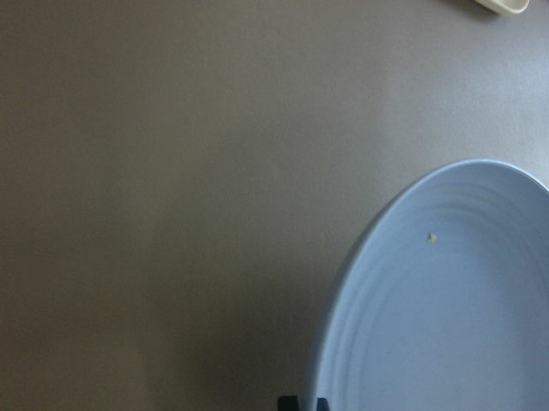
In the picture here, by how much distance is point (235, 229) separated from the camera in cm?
21.0

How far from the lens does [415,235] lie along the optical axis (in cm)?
19.0

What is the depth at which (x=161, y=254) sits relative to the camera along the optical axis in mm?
192

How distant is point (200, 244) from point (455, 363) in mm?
144

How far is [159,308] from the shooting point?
189 millimetres

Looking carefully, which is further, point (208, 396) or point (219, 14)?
point (219, 14)

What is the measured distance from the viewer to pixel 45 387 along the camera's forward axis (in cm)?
16.5

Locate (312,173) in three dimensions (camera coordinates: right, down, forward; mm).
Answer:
(22, -20, 236)

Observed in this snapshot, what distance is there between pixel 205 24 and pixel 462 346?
0.217 m

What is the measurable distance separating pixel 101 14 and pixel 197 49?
4.8 centimetres

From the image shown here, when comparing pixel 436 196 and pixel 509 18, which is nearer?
pixel 436 196

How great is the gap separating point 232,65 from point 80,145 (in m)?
0.091

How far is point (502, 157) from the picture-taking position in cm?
32.1

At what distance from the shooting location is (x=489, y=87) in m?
0.321

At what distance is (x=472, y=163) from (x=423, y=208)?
30mm

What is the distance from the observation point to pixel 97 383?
175mm

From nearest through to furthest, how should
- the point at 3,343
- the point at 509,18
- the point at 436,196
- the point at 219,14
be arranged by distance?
1. the point at 3,343
2. the point at 436,196
3. the point at 219,14
4. the point at 509,18

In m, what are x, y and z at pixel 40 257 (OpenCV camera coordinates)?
(-0.099, 0.021, 0.169)

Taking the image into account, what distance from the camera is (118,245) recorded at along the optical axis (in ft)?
0.603

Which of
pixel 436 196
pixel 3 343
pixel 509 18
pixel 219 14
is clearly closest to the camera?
pixel 3 343

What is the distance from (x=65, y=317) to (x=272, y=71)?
165 millimetres

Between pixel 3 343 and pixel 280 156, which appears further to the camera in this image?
pixel 280 156

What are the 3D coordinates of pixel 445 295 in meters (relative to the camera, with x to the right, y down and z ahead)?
(0.087, 0.045, 0.203)
